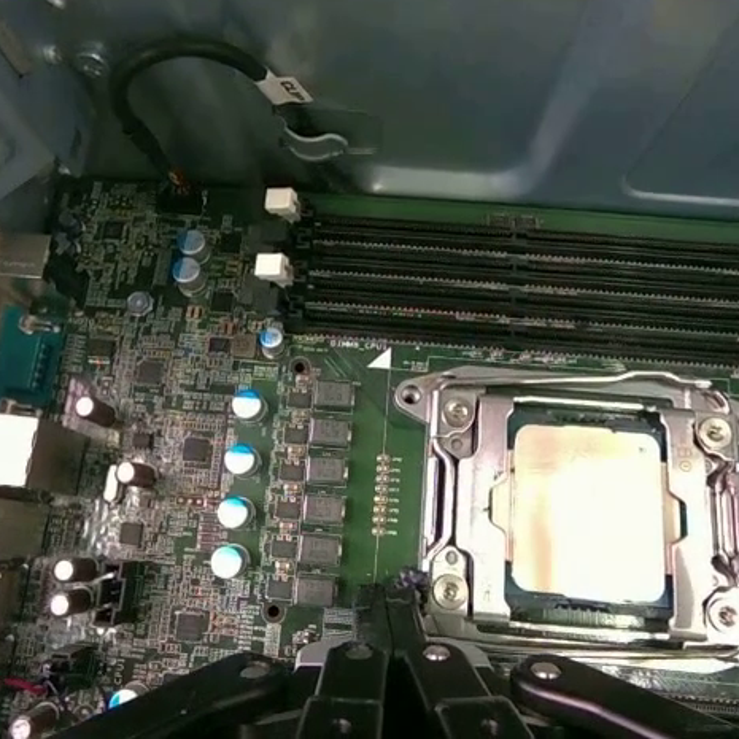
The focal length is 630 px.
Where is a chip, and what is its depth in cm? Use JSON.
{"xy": [318, 549], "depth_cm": 16.4}
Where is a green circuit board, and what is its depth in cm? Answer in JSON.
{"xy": [169, 366], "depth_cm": 18.4}
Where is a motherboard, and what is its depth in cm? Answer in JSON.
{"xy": [272, 452], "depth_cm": 17.6}
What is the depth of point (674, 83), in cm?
14.3
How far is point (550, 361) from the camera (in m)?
0.180
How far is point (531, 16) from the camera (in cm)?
13.1
